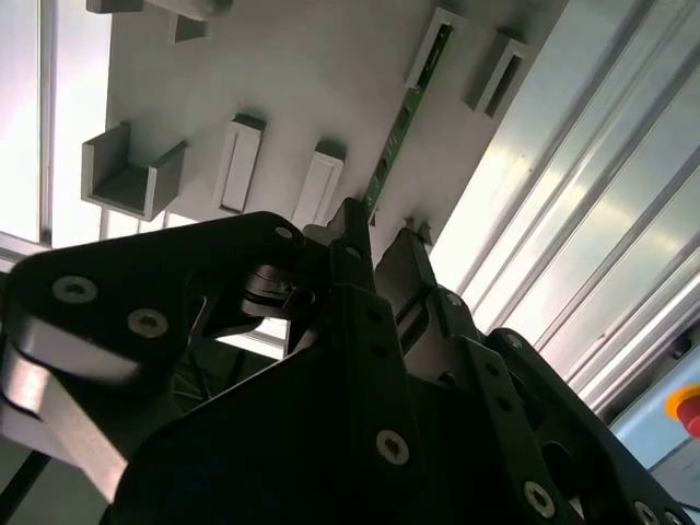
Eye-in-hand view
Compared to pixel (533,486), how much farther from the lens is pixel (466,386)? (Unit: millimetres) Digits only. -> 21
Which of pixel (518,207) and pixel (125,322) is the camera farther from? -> pixel (518,207)
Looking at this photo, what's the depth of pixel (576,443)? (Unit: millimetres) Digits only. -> 95
